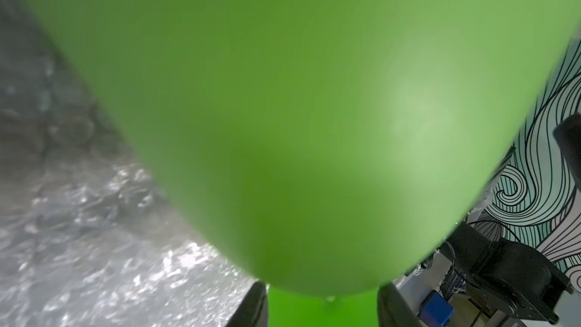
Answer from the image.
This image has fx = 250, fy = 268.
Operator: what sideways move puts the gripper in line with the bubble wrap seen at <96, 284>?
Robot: Left 3.3 in
